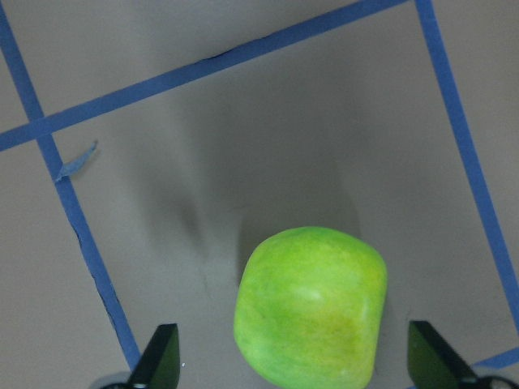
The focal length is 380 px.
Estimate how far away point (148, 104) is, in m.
0.221
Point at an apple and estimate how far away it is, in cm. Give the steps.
Position in the image: (314, 283)
Edge pixels: (237, 296), (379, 320)
Apparent size = √((379 - 237)² + (320 - 296)²) = 144 px
Physical size ≈ 7.2 cm
Depth = focal length · physical size / apparent size = 380 · 7.2 / 144 = 19.0 cm
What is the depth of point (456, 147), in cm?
23.0
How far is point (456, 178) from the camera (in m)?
0.232
